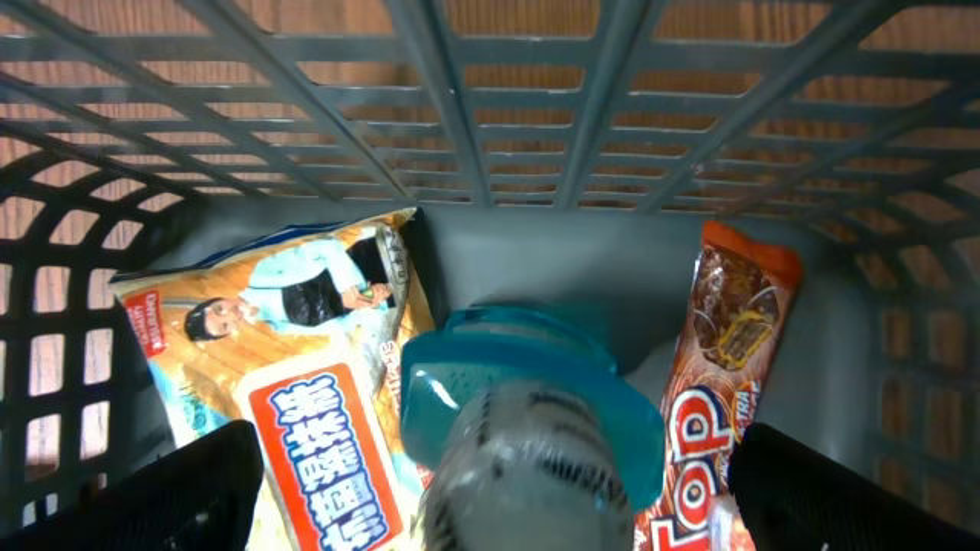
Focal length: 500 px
What is the separation between the fingertips and the packet at pixel (x=751, y=273)?
0.177 m.

